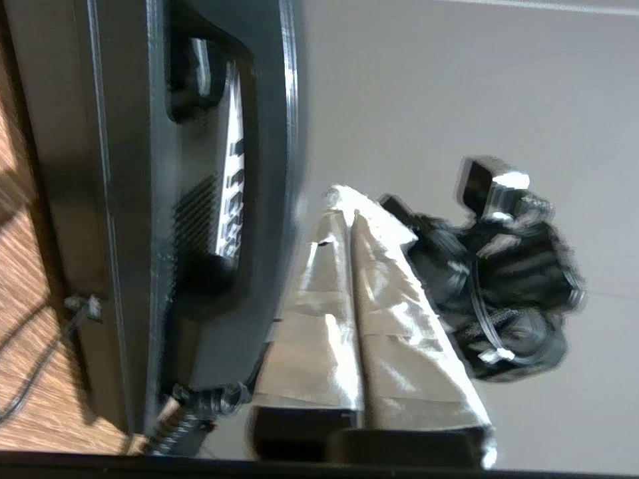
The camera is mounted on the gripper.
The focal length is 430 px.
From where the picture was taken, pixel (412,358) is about eight centimetres away.
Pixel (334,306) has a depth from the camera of nine centimetres.
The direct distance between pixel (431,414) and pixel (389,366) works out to one centimetre.
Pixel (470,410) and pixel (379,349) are two centimetres apart.
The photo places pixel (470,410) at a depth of seven centimetres.
